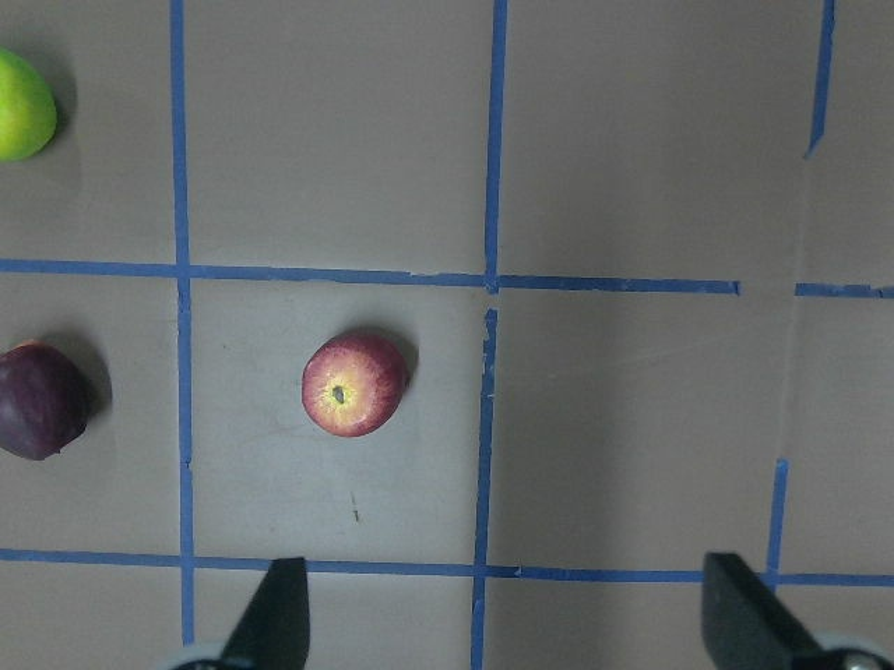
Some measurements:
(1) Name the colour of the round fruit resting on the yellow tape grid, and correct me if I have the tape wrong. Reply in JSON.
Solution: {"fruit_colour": "red", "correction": "The tape grid is blue, not yellow, and the red fruit sits inside one of its squares rather than on the tape."}
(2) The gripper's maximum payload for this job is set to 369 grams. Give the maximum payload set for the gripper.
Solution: 369 grams
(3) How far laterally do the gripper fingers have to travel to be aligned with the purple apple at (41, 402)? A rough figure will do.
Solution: left 0.31m
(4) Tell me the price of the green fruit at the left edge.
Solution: I can't tell the price of the green fruit from a photo.
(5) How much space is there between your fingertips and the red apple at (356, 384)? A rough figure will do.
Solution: 0.30m
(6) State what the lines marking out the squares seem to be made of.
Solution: They seem to be made of strips of adhesive tape.
